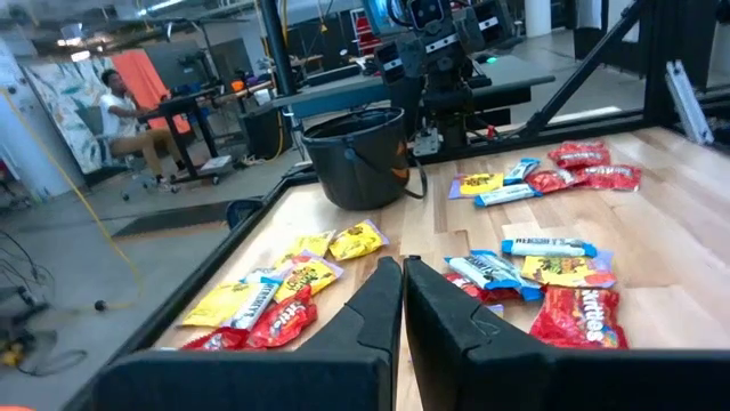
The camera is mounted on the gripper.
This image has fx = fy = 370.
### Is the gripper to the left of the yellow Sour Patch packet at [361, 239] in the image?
no

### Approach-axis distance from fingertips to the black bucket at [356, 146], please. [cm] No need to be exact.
44 centimeters

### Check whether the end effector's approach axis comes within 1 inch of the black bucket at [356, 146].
no

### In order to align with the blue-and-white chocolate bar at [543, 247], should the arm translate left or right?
right

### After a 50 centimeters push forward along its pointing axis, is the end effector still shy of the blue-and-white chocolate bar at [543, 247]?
no

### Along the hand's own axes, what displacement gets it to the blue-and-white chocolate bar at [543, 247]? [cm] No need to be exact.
right by 18 centimeters; down by 12 centimeters; forward by 27 centimeters

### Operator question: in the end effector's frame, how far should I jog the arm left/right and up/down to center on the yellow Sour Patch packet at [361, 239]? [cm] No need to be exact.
left by 2 centimeters; down by 16 centimeters

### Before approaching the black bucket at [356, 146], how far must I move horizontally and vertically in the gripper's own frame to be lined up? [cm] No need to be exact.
left by 3 centimeters; down by 4 centimeters

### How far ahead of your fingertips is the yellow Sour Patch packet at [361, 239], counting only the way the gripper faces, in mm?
364 millimeters

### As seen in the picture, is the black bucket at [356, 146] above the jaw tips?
yes

